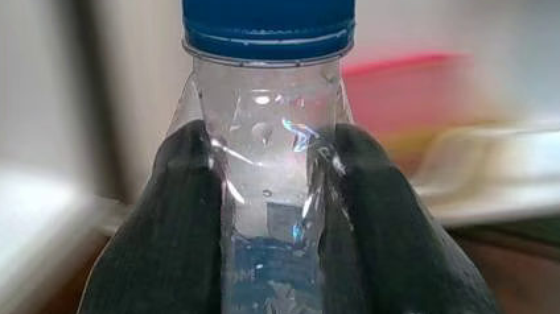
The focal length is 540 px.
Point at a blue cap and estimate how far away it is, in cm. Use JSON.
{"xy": [263, 9], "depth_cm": 7.8}
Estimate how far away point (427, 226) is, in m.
0.067
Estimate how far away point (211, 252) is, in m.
0.066
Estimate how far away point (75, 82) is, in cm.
30.7
